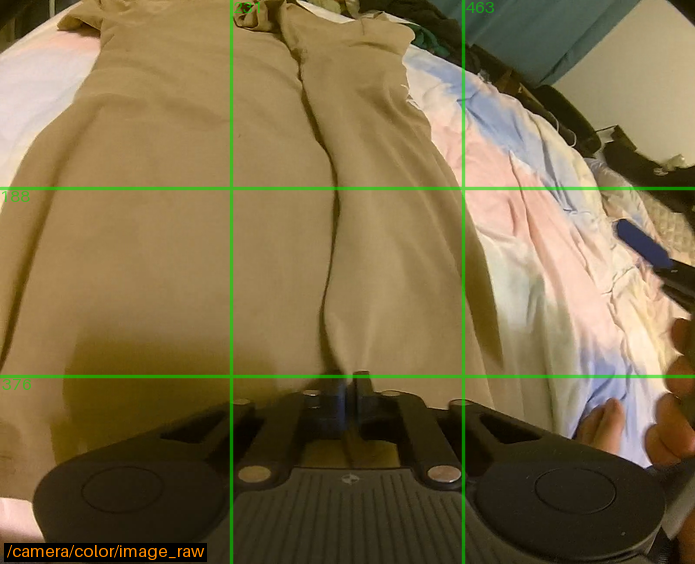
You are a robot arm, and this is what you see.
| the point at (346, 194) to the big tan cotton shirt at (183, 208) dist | 3.8 inches |
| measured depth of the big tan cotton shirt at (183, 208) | 5.8 inches |
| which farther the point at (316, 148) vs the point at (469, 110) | the point at (469, 110) |
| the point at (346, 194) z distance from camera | 7.5 inches |
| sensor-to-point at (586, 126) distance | 48.7 inches |
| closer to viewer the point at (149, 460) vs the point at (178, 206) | the point at (149, 460) |
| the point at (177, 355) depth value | 4.6 inches |
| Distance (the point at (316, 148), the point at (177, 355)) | 6.6 inches |
